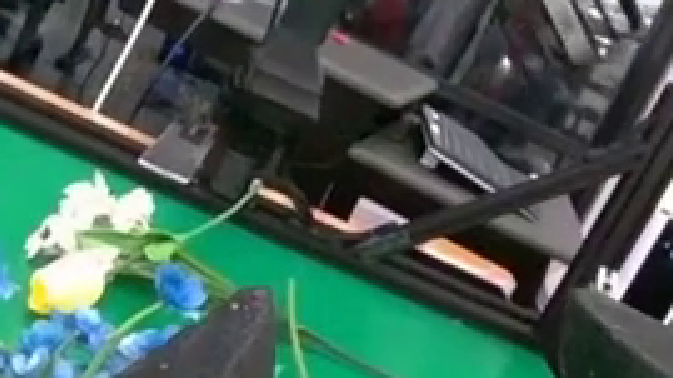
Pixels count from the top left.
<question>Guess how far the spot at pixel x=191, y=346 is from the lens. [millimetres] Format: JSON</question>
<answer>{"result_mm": 85}</answer>
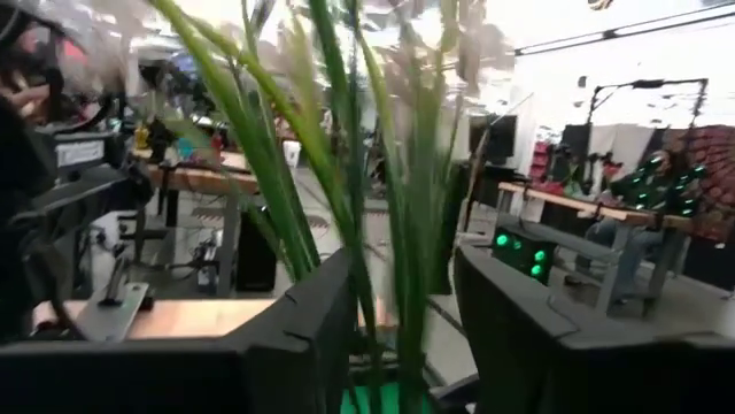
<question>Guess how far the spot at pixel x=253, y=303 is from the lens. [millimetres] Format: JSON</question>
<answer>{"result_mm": 491}</answer>
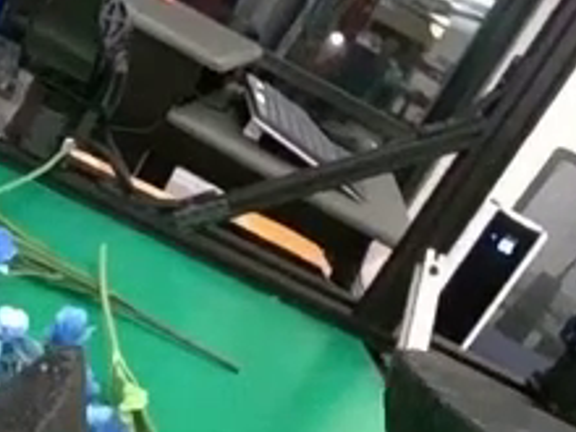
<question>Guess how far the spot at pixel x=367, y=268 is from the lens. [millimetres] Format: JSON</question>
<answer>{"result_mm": 1081}</answer>
